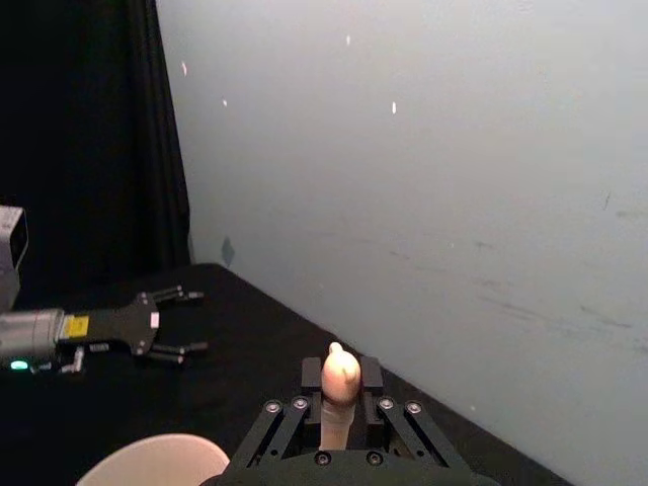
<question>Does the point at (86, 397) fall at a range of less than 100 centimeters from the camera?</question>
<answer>Yes.</answer>
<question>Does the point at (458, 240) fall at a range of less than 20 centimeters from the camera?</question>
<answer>No.</answer>
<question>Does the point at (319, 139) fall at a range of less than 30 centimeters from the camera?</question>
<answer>No.</answer>
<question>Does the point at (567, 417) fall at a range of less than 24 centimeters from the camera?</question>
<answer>No.</answer>
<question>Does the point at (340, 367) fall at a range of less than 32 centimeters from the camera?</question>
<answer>Yes.</answer>
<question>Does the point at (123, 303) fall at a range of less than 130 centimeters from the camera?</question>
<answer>Yes.</answer>
